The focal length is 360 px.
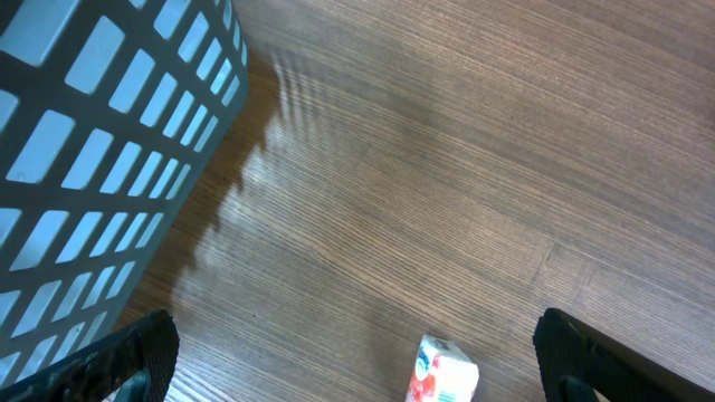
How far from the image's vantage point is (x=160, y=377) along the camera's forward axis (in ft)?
0.287

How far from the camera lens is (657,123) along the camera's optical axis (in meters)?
0.292

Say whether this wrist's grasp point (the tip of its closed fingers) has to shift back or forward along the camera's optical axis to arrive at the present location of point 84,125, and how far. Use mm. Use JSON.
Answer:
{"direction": "forward", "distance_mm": 38}

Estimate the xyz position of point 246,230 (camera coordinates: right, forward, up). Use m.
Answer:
(-0.088, 0.286, -0.022)

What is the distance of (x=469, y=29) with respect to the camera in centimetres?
30.2

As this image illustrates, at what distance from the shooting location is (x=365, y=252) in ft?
0.928

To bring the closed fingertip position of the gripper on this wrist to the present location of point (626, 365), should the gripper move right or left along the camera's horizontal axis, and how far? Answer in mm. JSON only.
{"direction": "right", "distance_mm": 50}

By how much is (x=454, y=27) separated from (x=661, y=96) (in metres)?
0.179

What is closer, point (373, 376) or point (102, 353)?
point (102, 353)

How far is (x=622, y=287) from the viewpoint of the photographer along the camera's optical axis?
279mm

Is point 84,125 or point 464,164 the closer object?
point 84,125

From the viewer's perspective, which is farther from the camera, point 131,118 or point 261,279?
point 261,279

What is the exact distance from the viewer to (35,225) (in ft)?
0.437

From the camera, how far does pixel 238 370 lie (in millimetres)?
275

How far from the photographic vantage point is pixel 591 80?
0.296m

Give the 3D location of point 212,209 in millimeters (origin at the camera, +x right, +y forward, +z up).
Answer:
(-116, 288, -6)

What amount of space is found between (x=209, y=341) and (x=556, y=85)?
34.4 cm

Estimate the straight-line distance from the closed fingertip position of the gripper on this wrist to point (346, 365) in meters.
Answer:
0.201

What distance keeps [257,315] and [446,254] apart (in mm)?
153

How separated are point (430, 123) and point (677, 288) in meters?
0.231

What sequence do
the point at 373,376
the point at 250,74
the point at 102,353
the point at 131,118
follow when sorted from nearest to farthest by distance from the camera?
the point at 102,353 → the point at 131,118 → the point at 373,376 → the point at 250,74

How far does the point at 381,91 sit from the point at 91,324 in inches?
10.19

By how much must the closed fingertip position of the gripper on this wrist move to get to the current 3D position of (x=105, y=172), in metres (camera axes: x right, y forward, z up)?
(-0.110, 0.062, 0.047)

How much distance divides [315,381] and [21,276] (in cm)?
19.7

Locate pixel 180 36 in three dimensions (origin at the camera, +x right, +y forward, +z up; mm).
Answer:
(-82, 166, 76)

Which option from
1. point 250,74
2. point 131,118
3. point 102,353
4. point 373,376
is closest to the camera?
point 102,353

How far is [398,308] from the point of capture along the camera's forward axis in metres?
0.278
